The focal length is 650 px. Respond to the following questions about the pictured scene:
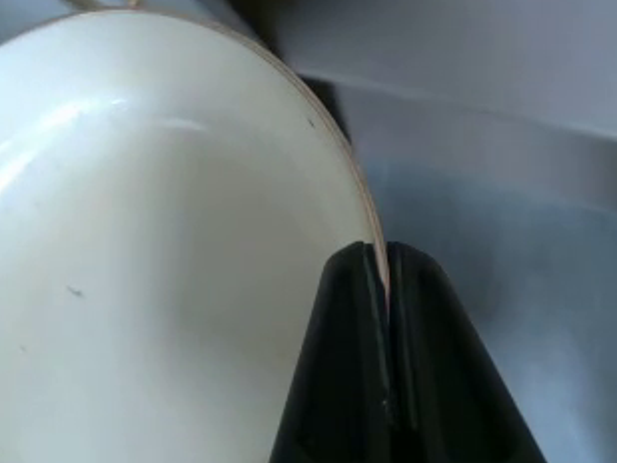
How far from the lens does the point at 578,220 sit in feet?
2.737

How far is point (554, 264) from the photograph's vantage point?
0.848 m

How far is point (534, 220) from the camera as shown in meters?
0.850

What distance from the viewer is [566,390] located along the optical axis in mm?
850

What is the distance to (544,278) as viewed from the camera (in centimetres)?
85.4

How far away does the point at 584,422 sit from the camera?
0.849 m
